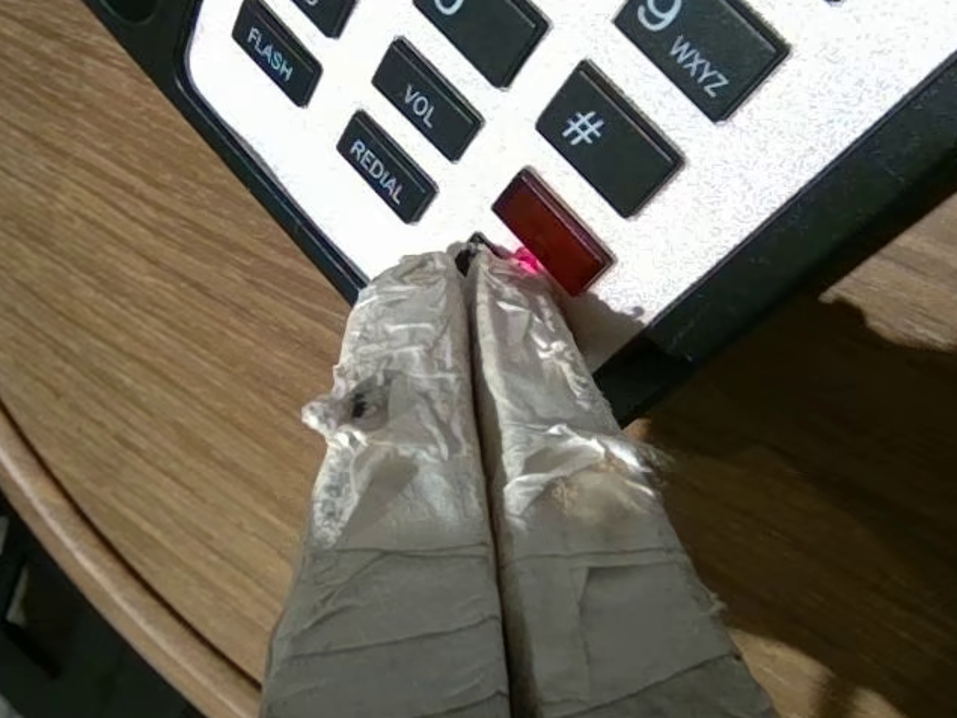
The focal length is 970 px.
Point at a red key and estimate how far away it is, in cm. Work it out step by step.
Location: (550, 231)
Opposite edges: (507, 187), (595, 281)
Span in pixels = sqrt((595 - 507)^2 + (281 - 187)^2) = 129 px
Physical span ≈ 1.5 cm
Distance = focal length * physical span / span in pixels = 970 * 1.5 / 129 = 11.3 cm
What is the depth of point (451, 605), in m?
0.08
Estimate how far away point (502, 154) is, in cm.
11.0
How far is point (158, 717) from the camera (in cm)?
50.0
